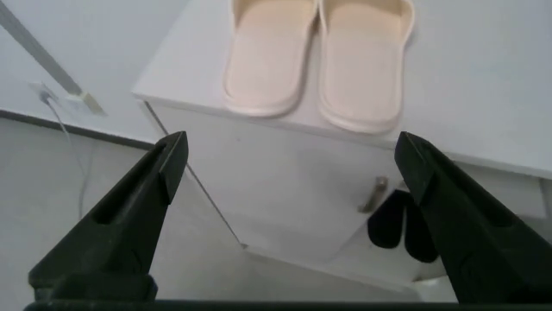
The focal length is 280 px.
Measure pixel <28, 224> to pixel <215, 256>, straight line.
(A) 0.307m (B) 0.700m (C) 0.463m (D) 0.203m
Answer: (B) 0.700m
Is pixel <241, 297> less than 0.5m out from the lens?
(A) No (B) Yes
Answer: (A) No
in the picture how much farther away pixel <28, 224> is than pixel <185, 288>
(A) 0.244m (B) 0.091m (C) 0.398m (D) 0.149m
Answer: (D) 0.149m
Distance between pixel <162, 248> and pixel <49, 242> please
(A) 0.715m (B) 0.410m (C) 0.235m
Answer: (B) 0.410m
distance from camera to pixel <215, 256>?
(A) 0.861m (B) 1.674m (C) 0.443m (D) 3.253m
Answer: (A) 0.861m
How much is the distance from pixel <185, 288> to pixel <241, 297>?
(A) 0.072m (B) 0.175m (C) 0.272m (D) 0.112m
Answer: (B) 0.175m
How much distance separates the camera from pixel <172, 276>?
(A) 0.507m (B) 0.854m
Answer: (B) 0.854m
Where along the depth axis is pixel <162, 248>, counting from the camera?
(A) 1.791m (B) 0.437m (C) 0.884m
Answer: (C) 0.884m
